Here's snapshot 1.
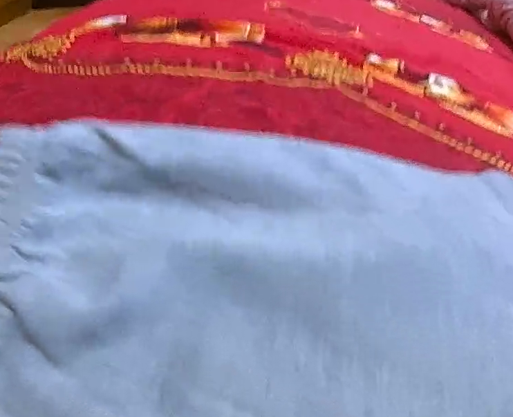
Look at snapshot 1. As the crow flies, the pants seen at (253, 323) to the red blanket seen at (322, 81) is 27.5 cm.
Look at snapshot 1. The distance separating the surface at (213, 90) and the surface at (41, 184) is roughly 16.7 cm.
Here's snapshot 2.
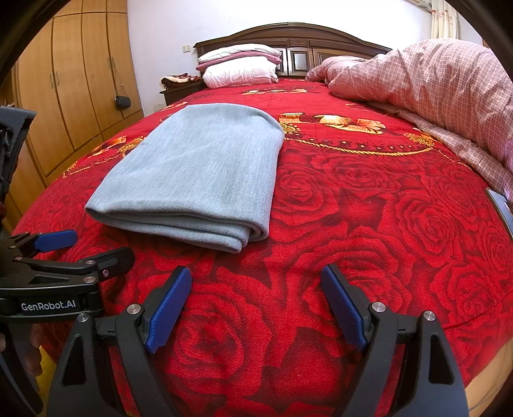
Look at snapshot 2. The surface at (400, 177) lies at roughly 16.8 cm from the camera.
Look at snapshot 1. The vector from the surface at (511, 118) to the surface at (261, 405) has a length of 47.0 cm.
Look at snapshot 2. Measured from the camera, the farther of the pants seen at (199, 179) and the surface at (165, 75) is the surface at (165, 75).
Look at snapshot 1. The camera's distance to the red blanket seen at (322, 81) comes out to 36.1 cm.
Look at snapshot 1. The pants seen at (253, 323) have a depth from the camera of 14.0 cm.
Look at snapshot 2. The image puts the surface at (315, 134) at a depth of 25.9 cm.
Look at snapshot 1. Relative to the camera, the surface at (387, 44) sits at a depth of 54.9 cm.
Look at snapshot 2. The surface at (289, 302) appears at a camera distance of 9.7 cm.
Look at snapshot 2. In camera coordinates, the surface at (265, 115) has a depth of 20.9 cm.
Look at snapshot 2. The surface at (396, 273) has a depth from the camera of 9.8 cm.
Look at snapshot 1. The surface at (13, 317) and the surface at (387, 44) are 57.0 cm apart.
